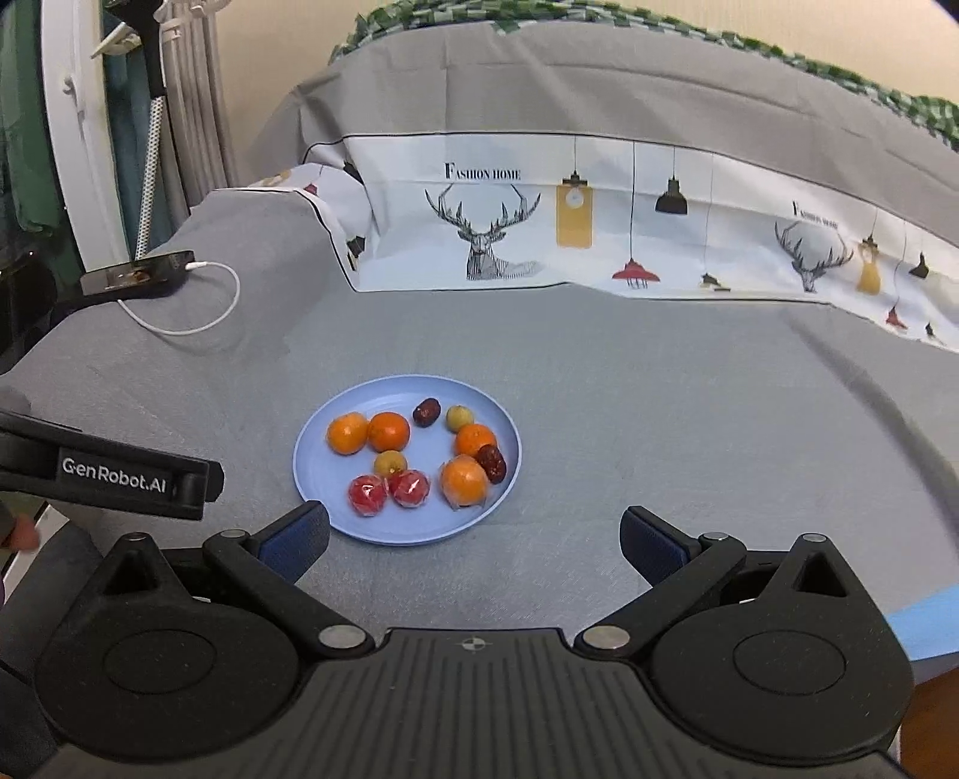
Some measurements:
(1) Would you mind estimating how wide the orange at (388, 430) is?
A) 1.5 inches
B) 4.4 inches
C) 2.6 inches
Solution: A)
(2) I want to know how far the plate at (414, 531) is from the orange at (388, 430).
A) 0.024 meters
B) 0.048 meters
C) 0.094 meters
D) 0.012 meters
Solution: C)
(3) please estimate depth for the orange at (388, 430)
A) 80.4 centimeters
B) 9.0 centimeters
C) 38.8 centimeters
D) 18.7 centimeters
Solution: C)
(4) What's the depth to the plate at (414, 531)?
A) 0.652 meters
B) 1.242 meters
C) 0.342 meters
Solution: C)
